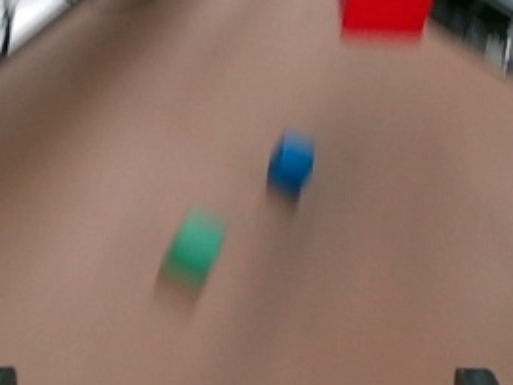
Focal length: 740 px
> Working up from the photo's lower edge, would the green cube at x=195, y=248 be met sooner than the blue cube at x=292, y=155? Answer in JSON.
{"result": "yes"}
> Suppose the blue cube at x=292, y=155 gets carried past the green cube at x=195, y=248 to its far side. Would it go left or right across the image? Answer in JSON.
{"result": "left"}
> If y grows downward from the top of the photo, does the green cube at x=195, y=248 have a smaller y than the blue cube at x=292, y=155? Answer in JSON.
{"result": "no"}
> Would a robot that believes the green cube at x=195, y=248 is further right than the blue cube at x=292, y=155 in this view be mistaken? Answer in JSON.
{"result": "yes"}
